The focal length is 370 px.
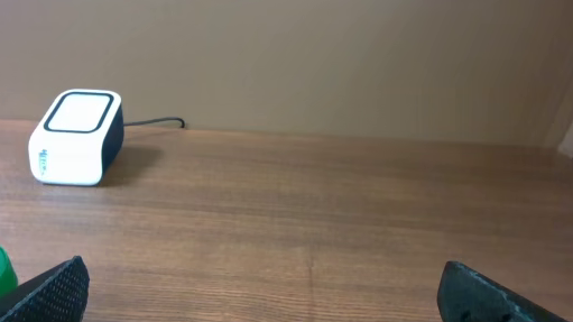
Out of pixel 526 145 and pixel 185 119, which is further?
pixel 526 145

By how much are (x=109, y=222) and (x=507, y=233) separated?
1.487ft

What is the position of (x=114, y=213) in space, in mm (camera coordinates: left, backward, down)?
(195, -402, 60)

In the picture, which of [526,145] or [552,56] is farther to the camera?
[526,145]

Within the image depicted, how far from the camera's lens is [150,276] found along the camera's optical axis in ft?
1.08

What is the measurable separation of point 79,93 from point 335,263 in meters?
0.41

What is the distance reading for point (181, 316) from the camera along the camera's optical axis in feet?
0.97

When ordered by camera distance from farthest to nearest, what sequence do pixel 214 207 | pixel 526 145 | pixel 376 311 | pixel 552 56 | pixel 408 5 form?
pixel 526 145 > pixel 552 56 > pixel 408 5 > pixel 214 207 > pixel 376 311

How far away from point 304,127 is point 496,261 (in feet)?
1.14

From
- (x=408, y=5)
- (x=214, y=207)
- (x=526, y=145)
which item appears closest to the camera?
(x=214, y=207)

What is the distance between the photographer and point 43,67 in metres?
0.56

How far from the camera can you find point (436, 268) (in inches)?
14.85

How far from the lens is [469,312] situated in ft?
0.28

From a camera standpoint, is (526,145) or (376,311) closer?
(376,311)

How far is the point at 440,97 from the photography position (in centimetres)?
62.4

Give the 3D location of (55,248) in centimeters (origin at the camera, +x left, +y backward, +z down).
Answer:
(22.8, -34.6, 8.6)

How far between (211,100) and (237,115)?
50mm

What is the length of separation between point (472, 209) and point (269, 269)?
11.27 inches

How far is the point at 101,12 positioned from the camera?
52.5cm

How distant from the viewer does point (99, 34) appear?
0.54 metres

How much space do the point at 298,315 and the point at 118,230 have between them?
0.682ft

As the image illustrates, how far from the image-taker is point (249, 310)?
31.0cm

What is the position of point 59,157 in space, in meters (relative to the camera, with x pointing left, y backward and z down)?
(0.275, -0.423, -0.004)
